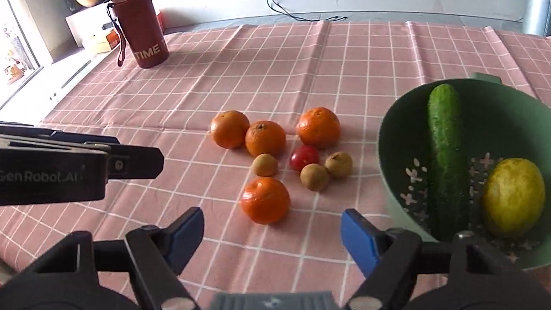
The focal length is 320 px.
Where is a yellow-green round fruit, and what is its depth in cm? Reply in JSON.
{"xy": [512, 201], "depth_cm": 19.0}
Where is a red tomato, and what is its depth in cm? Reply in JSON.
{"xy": [304, 155], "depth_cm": 31.1}
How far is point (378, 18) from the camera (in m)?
1.516
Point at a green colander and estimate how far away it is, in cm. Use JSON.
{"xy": [507, 123], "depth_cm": 24.8}
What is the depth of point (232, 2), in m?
1.752
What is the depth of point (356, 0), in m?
1.569
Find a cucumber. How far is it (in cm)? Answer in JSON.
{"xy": [448, 171], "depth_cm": 22.0}
